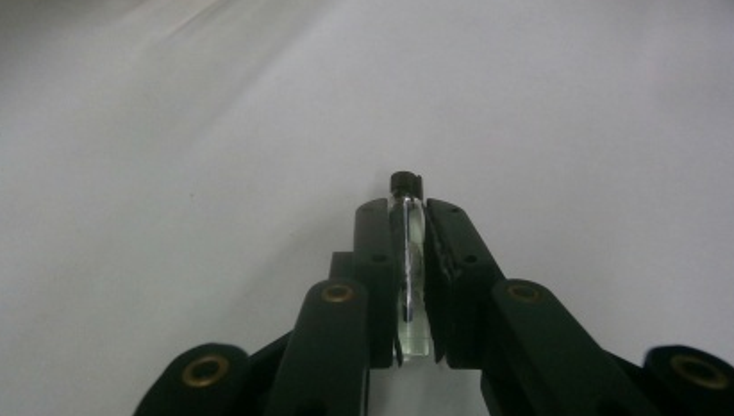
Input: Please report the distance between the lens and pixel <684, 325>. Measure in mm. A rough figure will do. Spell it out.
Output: One hundred twenty-two millimetres.
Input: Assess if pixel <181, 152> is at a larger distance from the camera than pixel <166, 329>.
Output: Yes.
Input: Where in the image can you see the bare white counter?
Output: <168, 174>
